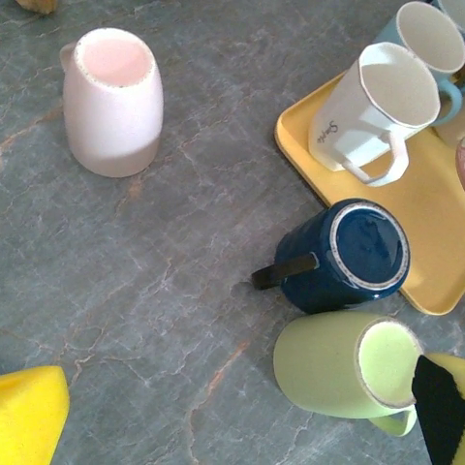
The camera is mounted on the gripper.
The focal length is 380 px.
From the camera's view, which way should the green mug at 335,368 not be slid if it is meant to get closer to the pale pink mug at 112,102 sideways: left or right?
right
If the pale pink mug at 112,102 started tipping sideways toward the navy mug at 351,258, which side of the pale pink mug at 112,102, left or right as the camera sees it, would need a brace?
right
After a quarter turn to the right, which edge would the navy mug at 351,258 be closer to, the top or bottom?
bottom
